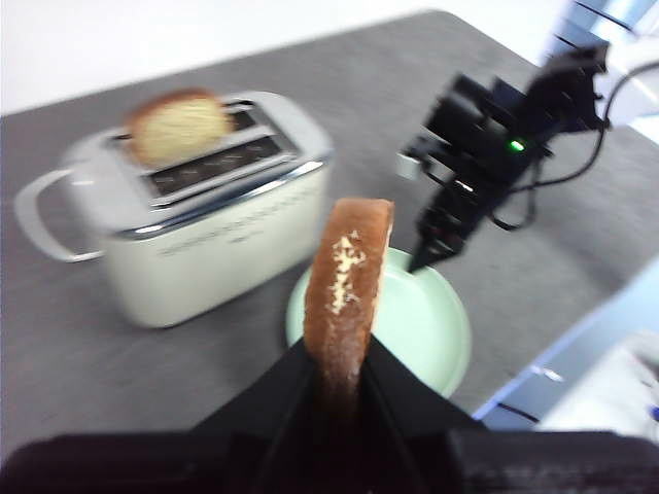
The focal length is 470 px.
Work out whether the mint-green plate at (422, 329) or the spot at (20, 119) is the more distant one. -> My answer is the spot at (20, 119).
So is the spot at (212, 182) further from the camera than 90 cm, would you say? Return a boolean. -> false
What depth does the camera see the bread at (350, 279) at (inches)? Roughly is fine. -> Close to 4 in.
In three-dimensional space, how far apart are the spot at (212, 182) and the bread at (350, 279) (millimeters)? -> Somewhere around 369 mm.
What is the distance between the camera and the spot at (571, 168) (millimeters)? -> It's about 810 mm away.
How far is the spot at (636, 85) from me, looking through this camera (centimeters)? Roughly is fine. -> I'd estimate 38 cm.
